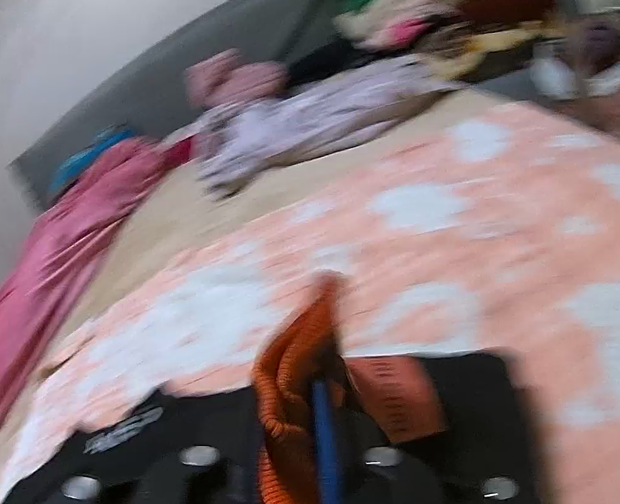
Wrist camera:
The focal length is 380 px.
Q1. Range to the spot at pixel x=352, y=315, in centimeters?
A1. 34.6 centimeters.

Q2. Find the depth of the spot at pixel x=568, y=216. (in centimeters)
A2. 30.4 centimeters.

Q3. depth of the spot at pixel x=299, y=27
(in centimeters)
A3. 170.1 centimeters.

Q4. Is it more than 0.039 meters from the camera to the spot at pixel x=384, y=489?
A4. Yes.

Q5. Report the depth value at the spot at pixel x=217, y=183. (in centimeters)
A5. 86.2 centimeters.

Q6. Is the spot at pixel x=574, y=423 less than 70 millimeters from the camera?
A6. No.

